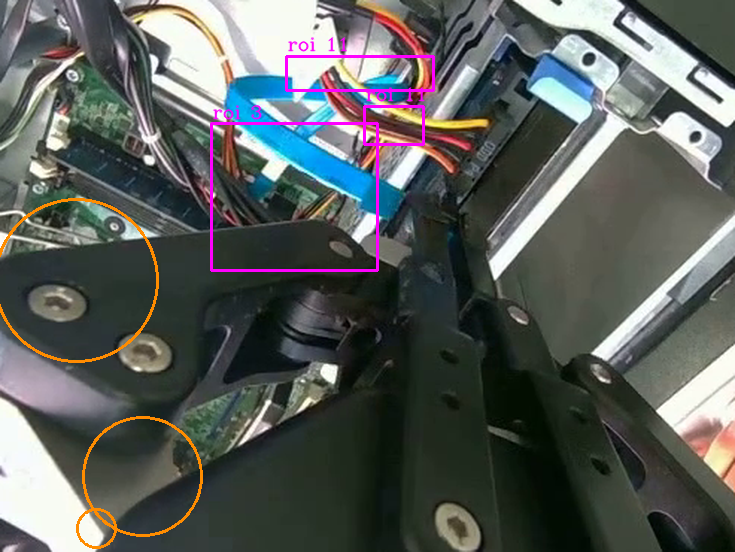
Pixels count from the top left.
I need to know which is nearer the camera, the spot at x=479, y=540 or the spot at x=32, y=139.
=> spot at x=479, y=540
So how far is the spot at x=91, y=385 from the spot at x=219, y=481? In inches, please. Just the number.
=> 0.7
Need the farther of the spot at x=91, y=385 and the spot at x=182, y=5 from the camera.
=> spot at x=182, y=5
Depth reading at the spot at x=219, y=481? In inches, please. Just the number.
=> 2.5
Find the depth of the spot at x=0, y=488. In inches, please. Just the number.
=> 2.8
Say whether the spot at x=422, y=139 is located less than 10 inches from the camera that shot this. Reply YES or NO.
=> YES
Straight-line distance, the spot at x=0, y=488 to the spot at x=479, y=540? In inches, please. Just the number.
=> 2.2
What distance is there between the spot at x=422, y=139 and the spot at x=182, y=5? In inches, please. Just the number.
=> 7.6
